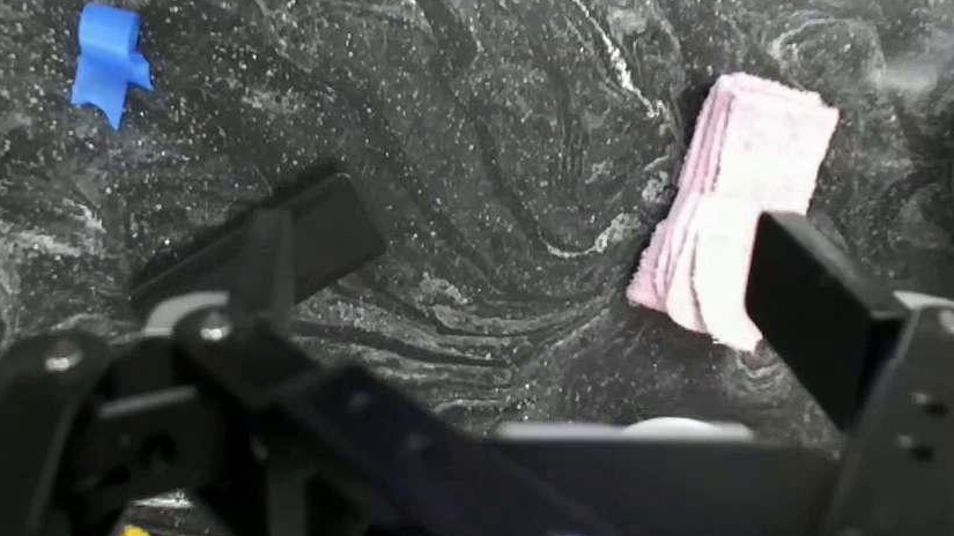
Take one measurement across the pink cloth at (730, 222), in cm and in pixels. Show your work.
Actual size ≈ 14.0 cm
Edges: (688, 328), (786, 87)
Size in pixels = √((786 − 688)² + (328 − 87)²) = 260 px
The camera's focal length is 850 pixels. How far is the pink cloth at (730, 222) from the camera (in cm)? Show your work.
Distance = focal length × actual size ÷ size in pixels = 850 × 14.0 ÷ 260 = 45.8 cm
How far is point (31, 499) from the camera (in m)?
0.083
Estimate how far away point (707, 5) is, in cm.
46.3
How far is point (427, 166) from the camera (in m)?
0.450
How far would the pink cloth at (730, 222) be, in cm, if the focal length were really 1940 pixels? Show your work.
Distance = focal length × actual size ÷ size in pixels = 1940 × 14.0 ÷ 260 = 104.5 cm
